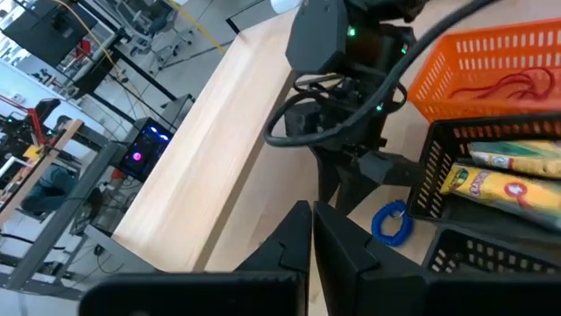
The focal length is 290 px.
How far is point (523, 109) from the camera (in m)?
0.251
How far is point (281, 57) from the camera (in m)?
0.368
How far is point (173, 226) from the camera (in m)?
0.301
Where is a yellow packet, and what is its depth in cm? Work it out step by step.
Location: (524, 197)
Edge pixels: (500, 209), (511, 174)
Size in pixels = √((511 − 500)² + (209 − 174)²) = 37 px
True size ≈ 3.2 cm
Depth = focal length × true size / size in pixels = 290 × 3.2 / 37 = 25.1 cm
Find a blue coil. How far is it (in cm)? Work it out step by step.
Location: (394, 207)
Edge pixels: (383, 207), (400, 244)
Size in pixels = √((400 − 383)² + (244 − 207)²) = 41 px
True size ≈ 4.6 cm
Depth = focal length × true size / size in pixels = 290 × 4.6 / 41 = 32.5 cm
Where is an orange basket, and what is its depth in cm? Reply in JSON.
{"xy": [476, 56], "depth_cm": 34.3}
